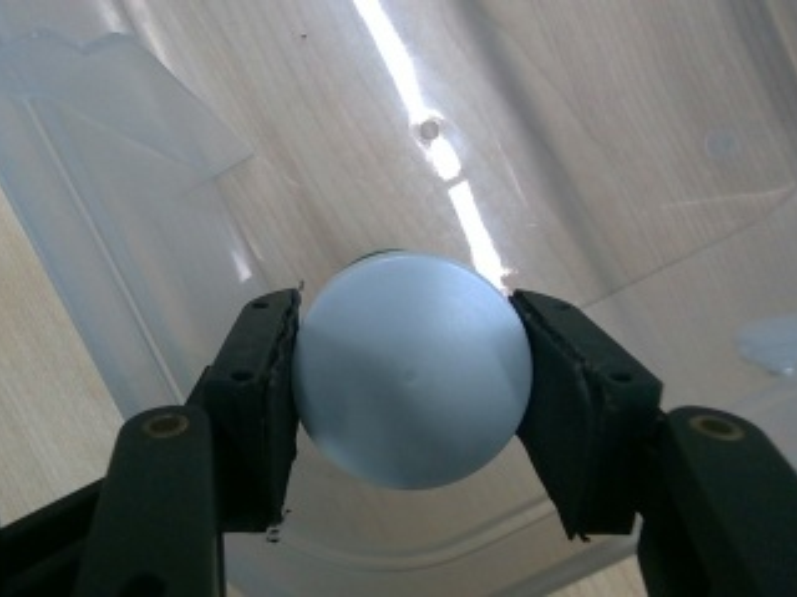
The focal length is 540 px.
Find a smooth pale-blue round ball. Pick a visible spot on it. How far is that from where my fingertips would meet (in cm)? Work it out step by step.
Where the fingertips would meet: at (400, 329), depth ~ 11.2 cm
Smooth pale-blue round ball: at (409, 369), depth ~ 8.4 cm
Forward = object depth - fingertip depth = 8.4 - 11.2 = -2.8 cm
Right of the fingertips ~ -0.1 cm
Down from the fingertips ~ 0.4 cm
Total distance = sqrt(forward**2 + right**2 + down**2) = sqrt((-2.8)**2 + (-0.1)**2 + 0.4**2) = 2.8 cm
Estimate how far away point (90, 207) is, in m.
0.17
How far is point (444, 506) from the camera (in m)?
0.18
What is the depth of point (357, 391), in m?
0.09
